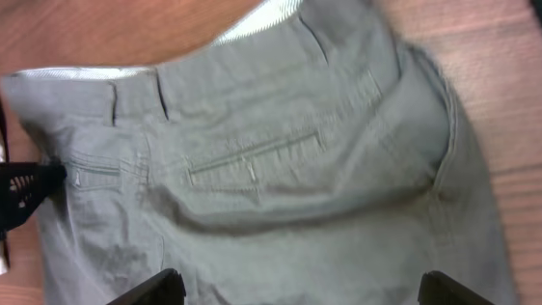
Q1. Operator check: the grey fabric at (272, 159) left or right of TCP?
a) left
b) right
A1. a)

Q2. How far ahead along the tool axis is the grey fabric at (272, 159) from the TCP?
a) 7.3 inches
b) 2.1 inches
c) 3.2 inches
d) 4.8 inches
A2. a)

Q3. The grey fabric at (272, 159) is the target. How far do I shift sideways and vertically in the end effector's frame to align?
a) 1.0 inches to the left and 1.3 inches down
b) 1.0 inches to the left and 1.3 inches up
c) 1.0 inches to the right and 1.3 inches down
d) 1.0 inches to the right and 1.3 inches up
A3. a)

